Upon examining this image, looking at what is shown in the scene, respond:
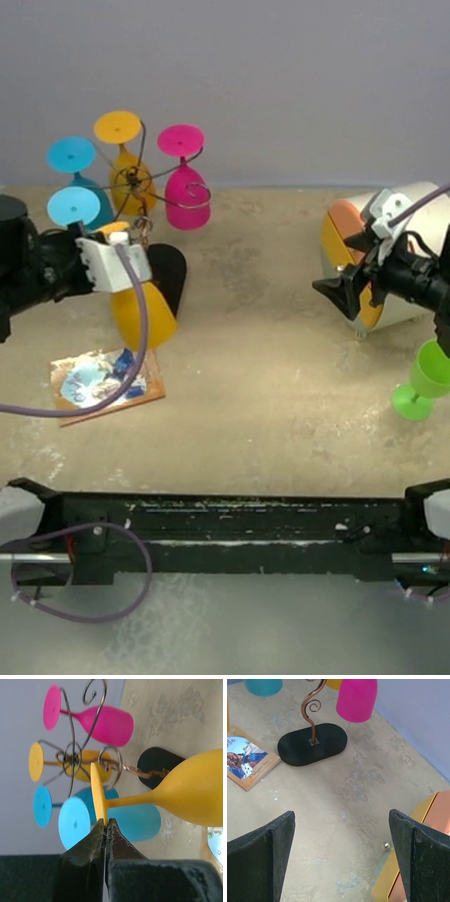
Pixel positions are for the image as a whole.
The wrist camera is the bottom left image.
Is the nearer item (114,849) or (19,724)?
(114,849)

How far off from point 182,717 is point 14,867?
0.548m

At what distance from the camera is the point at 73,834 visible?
25.3cm

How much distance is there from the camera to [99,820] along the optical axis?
0.452 feet

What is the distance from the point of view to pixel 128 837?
30.0cm

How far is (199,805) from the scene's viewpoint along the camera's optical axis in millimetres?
151

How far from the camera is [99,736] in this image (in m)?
0.373

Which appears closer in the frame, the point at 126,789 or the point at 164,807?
the point at 164,807

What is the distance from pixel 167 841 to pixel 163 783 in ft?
1.322

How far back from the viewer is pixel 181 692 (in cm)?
49.2

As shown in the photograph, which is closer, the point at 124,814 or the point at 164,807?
the point at 164,807

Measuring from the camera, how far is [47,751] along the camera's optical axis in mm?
602

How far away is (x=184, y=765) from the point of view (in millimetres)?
163

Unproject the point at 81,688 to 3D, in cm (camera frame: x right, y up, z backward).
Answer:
(-9.8, 33.7, -59.6)

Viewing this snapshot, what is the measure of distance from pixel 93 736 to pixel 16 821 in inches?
16.92

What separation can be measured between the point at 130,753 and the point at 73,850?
1.882ft

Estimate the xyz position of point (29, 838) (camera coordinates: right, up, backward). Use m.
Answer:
(-0.298, -0.175, -0.663)
